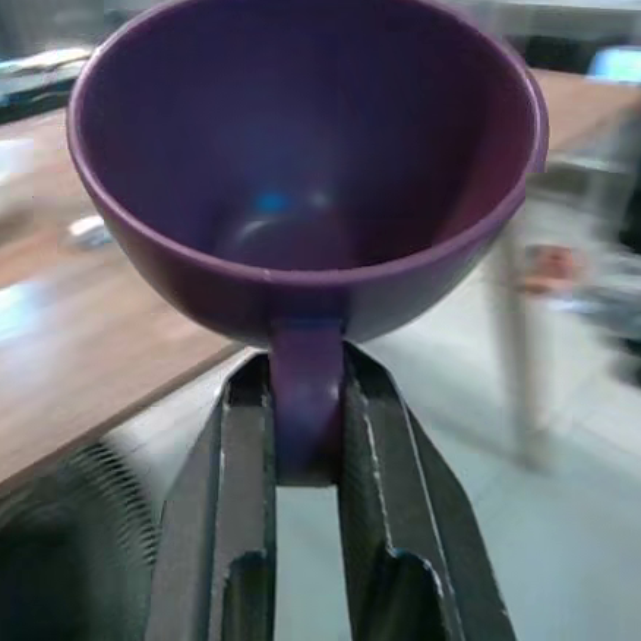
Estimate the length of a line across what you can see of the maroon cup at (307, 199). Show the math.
Real size ~ 8.0 cm
Opposite edges: (101, 48), (441, 297)
Apparent size = sqrt((441 - 101)**2 + (297 - 48)**2) = 421 px
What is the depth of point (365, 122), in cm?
15.1
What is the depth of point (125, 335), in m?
0.40
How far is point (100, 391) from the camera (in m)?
0.35
